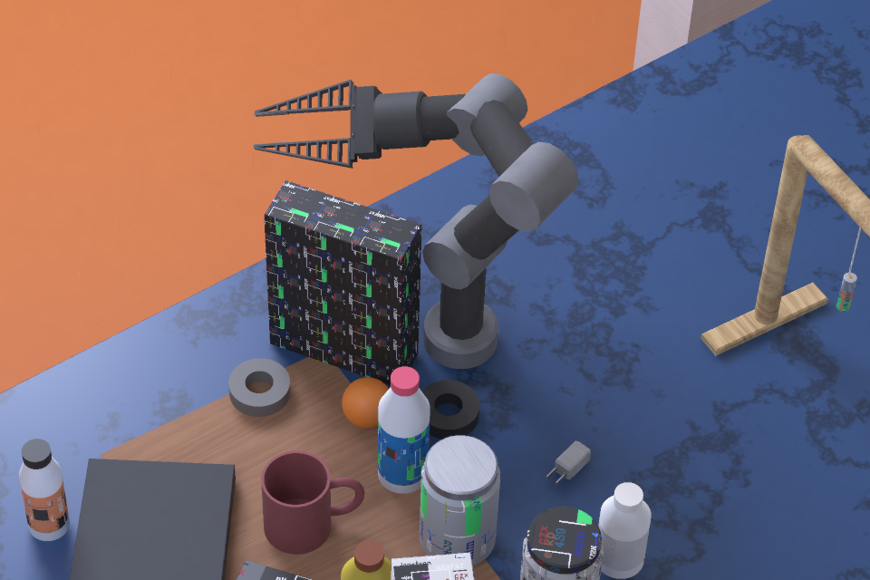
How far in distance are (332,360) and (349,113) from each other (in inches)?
55.14

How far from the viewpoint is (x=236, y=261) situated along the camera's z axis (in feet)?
12.562

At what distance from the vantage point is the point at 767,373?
2718 mm

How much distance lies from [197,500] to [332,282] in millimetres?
279

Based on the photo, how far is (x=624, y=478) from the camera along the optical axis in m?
2.617

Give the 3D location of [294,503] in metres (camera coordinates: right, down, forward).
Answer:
(-0.152, 0.232, 2.580)

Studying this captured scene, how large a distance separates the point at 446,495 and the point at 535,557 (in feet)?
0.404

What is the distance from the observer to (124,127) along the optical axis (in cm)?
401.7

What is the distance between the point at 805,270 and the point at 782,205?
0.241 meters

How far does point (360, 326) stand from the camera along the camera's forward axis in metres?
2.636

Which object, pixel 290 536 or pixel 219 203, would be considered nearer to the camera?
pixel 290 536

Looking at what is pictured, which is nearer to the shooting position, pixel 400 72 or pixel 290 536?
pixel 290 536

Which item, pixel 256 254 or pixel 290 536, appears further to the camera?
pixel 256 254

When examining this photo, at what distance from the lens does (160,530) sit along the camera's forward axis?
2524mm

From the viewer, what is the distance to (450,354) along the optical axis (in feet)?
8.823

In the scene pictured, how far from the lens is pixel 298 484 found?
8.410ft

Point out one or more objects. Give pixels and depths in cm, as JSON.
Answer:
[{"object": "box", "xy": [343, 282], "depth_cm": 259.0}, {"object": "jar", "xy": [562, 546], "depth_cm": 237.5}]

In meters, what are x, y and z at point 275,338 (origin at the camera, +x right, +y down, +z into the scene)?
(-0.182, 0.055, 2.715)
